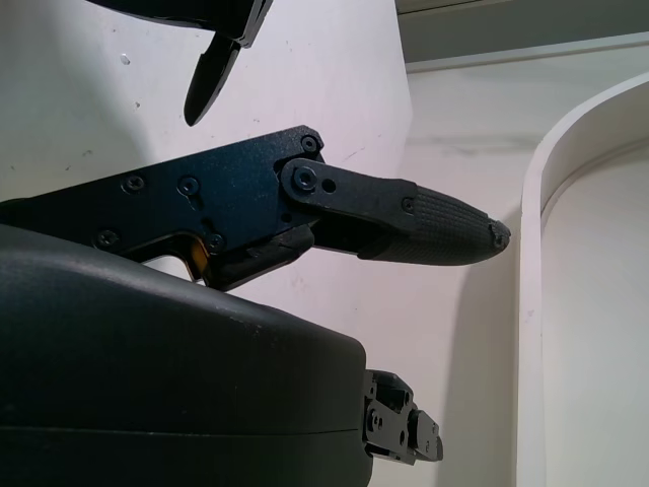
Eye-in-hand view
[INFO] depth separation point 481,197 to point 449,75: 15 inches
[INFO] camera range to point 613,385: 26 inches
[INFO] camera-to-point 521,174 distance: 41 inches
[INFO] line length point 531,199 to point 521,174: 13 inches
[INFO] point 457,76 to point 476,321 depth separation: 23 inches
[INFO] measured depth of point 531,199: 30 inches
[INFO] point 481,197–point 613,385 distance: 21 inches
